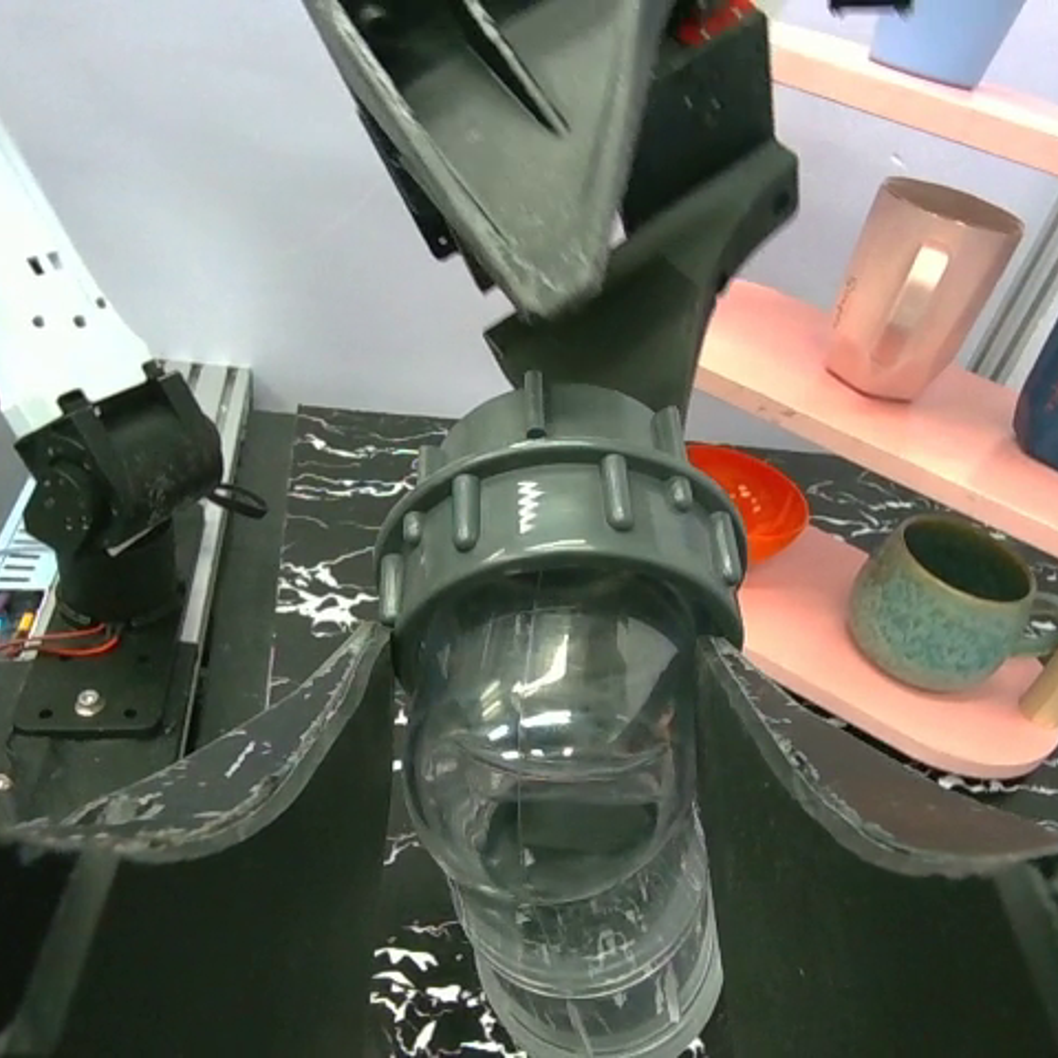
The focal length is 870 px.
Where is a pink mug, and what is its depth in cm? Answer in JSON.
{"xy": [933, 252], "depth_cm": 42.6}
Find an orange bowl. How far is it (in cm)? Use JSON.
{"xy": [770, 505], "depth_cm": 62.9}
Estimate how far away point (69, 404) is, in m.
0.397
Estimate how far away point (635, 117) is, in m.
0.145
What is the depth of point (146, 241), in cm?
67.9
